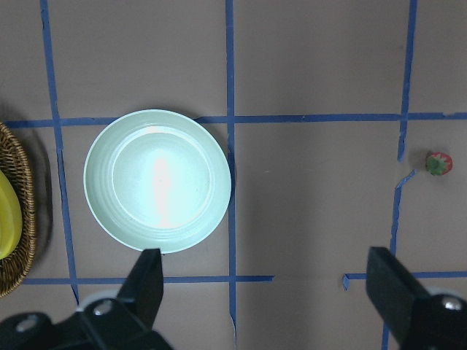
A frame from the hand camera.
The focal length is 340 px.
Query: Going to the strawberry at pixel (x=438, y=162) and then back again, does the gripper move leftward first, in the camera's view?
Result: no
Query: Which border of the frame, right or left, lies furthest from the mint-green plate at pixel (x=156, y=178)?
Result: right
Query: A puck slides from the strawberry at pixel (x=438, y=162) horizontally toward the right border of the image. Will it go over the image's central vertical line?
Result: no
